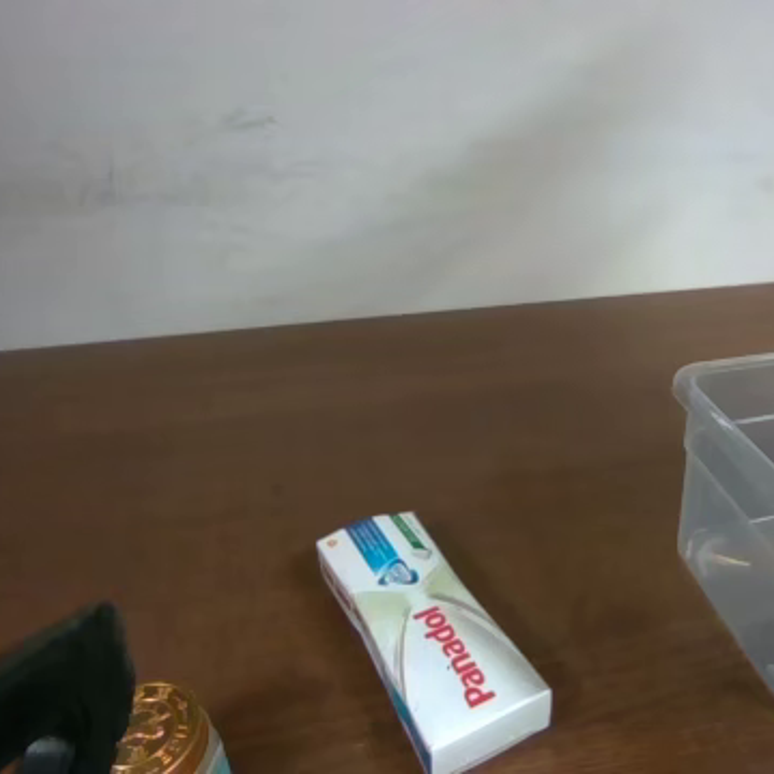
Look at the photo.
Which side edge of the image, left or right, would the gold-capped jar reach if pushed sideways along the longest route out? right
Should someone who says the gold-capped jar appears left of the gripper in the wrist camera view be corrected? no
